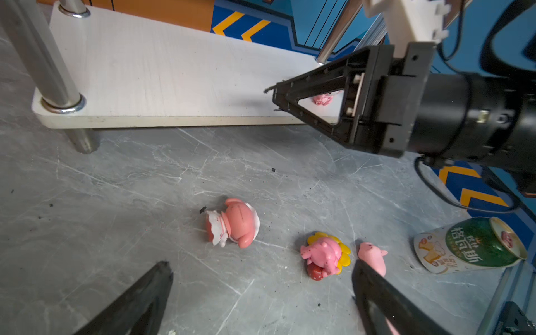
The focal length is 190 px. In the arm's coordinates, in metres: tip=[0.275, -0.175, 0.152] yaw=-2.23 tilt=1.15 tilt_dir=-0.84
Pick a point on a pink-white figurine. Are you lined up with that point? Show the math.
Pink-white figurine: pixel (232, 223)
Spot straight below the gripper: (209, 296)
Error right in the picture ≈ 0.009 m
Error up in the picture ≈ 0.063 m
Picture right, in the arm's axes = (cos(yaw), sin(yaw)) = (cos(-2.23), sin(-2.23)) = (-0.612, -0.790)
Picture up, in the arm's axes = (-sin(yaw), cos(yaw)) = (0.790, -0.612)
Move = error right * picture right + error up * picture up = 0.009 * (-0.612, -0.790) + 0.063 * (0.790, -0.612) = (0.044, -0.046) m
Goal = tip + move = (0.275, -0.175) + (0.044, -0.046) = (0.319, -0.221) m
Length of the move = sqrt(0.044^2 + (-0.046)^2) = 0.064 m
Lined up (within 0.02 m)? 0.064 >= 0.02, so no
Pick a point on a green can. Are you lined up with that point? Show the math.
Green can: pixel (469, 246)
Spot straight below the gripper: (209, 296)
Error right in the picture ≈ 0.351 m
Error up in the picture ≈ 0.057 m
Picture right, in the arm's axes = (cos(yaw), sin(yaw)) = (cos(-2.23), sin(-2.23)) = (-0.612, -0.790)
Picture up, in the arm's axes = (-sin(yaw), cos(yaw)) = (0.790, -0.612)
Move = error right * picture right + error up * picture up = 0.351 * (-0.612, -0.790) + 0.057 * (0.790, -0.612) = (-0.170, -0.312) m
Goal = tip + move = (0.275, -0.175) + (-0.170, -0.312) = (0.105, -0.487) m
Length of the move = sqrt((-0.170)^2 + (-0.312)^2) = 0.355 m
Lined up (within 0.02 m)? 0.355 >= 0.02, so no
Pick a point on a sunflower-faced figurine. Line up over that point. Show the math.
Sunflower-faced figurine: pixel (326, 255)
Spot straight below the gripper: (209, 296)
Error right in the picture ≈ 0.125 m
Error up in the picture ≈ 0.038 m
Picture right, in the arm's axes = (cos(yaw), sin(yaw)) = (cos(-2.23), sin(-2.23)) = (-0.612, -0.790)
Picture up, in the arm's axes = (-sin(yaw), cos(yaw)) = (0.790, -0.612)
Move = error right * picture right + error up * picture up = 0.125 * (-0.612, -0.790) + 0.038 * (0.790, -0.612) = (-0.046, -0.122) m
Goal = tip + move = (0.275, -0.175) + (-0.046, -0.122) = (0.229, -0.297) m
Length of the move = sqrt((-0.046)^2 + (-0.122)^2) = 0.130 m
Lined up to begin with (within 0.02 m)? 0.130 >= 0.02, so no
